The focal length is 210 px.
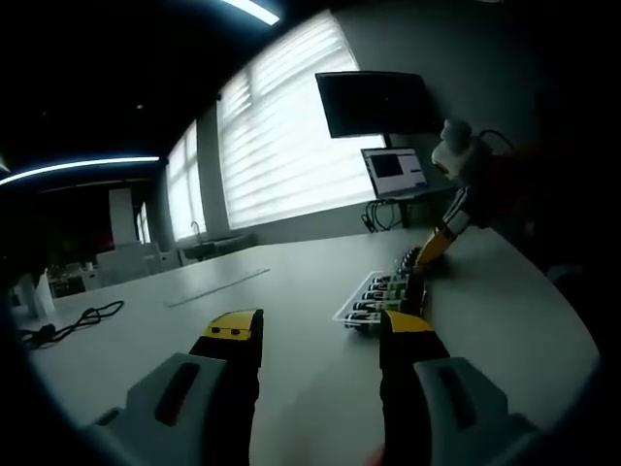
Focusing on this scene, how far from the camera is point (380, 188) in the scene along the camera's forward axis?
849mm

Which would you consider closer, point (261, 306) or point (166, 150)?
point (261, 306)

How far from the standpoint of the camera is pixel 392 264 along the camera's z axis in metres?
0.359

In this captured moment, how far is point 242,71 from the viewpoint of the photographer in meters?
1.701

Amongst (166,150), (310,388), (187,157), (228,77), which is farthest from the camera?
(166,150)

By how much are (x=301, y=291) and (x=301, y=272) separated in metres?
0.121

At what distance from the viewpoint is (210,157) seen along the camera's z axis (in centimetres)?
216.6

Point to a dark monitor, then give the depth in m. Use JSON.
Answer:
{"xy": [374, 102], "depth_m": 0.779}

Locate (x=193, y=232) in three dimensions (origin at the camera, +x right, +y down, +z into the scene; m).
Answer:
(-1.670, -0.036, 2.501)

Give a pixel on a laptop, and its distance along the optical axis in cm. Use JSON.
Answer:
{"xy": [396, 173], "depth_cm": 88.6}

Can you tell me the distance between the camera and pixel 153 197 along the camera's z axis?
12.598ft

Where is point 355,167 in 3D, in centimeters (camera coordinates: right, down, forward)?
(27.4, -43.8, 125.6)

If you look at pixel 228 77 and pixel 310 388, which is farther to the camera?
pixel 228 77

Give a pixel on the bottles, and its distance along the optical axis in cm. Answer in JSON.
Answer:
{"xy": [383, 295], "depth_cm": 19.6}

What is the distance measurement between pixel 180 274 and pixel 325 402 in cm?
80.4

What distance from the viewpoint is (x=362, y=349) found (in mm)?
147

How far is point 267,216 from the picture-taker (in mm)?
1750

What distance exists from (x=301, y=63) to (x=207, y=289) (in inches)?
72.31

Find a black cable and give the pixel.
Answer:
[81,322]

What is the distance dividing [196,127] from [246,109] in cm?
123.1

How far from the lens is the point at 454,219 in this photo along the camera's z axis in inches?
8.19
